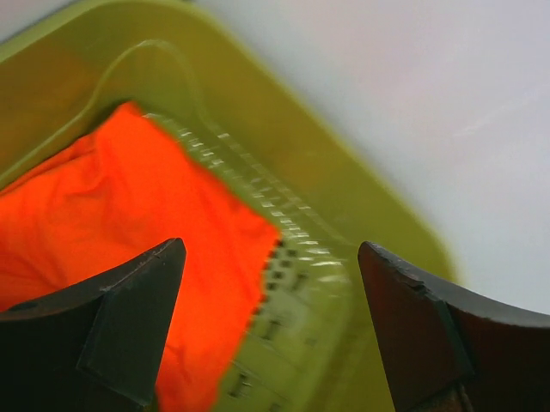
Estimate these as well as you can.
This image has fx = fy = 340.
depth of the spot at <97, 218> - 11.3 inches
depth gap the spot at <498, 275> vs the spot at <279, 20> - 3.9 inches
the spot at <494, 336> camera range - 2.4 inches
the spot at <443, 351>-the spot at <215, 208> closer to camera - The spot at <443, 351>
